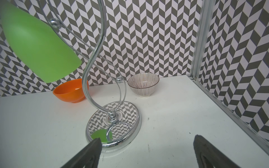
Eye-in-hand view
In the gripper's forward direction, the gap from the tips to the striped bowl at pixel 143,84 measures 31 cm.
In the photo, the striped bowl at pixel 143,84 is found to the right of the gripper.
